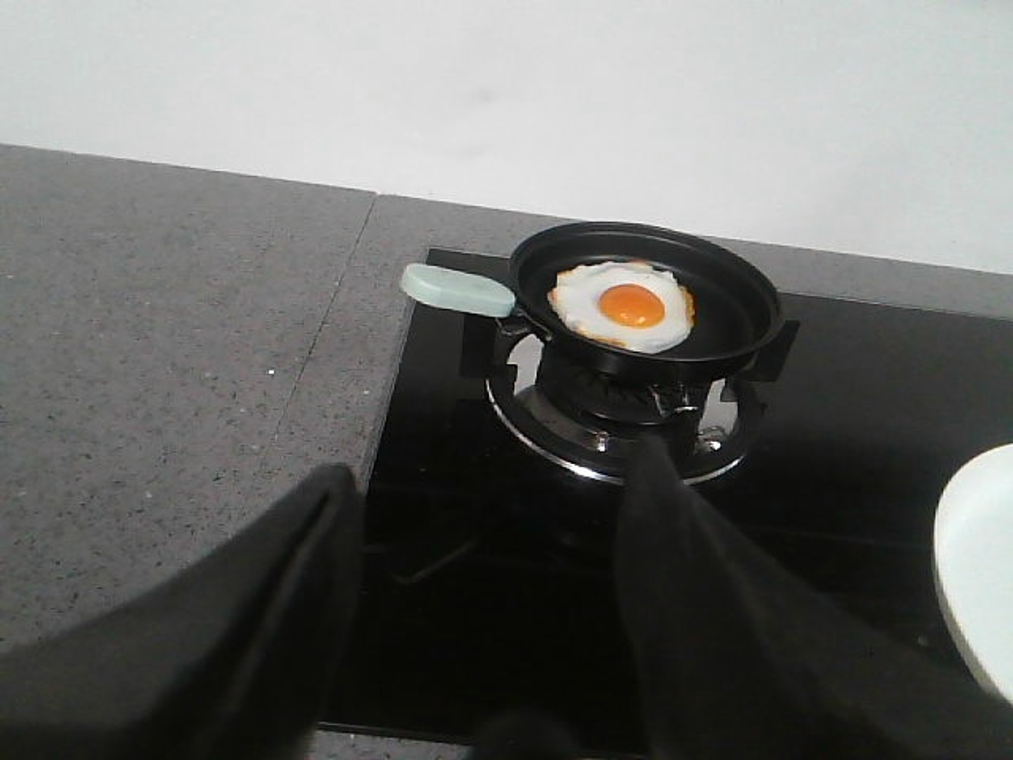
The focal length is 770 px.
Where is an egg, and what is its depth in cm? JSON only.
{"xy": [622, 304], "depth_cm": 46.6}
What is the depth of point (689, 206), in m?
0.730
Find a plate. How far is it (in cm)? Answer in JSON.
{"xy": [977, 578], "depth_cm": 36.3}
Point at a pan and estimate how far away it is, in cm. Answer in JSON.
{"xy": [746, 307], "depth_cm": 48.6}
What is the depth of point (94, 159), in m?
0.716
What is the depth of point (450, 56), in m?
0.656
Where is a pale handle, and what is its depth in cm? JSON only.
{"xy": [456, 288], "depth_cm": 38.8}
